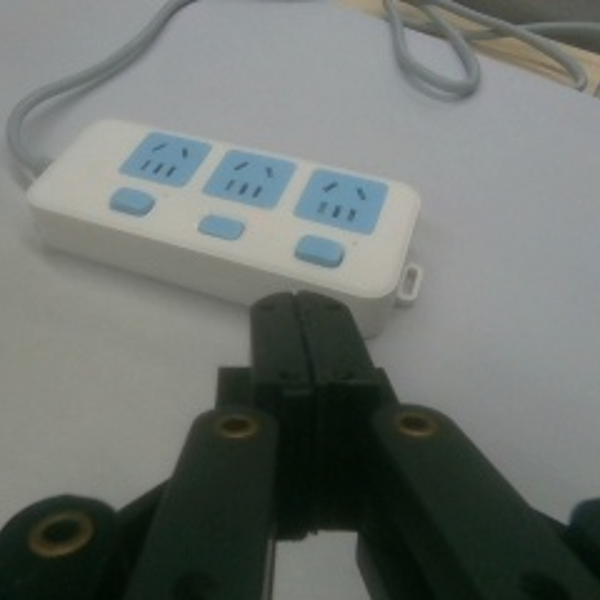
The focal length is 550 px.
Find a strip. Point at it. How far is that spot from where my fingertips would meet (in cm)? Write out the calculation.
Where the fingertips would meet: pixel (289, 331), depth ≈ 11.2 cm
Strip: pixel (223, 208), depth ≈ 23.2 cm
Forward = object depth − fingertip depth = 23.2 − 11.2 = 12.0 cm
Right of the fingertips ≈ -1.9 cm
Down from the fingertips ≈ -4.5 cm
Distance = √(forward² + right² + down²) = √(12.0² + (-1.9)² + (-4.5)²) = 13.0 cm
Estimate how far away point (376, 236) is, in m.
0.22
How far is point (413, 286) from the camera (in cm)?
24.0
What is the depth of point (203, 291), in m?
0.24
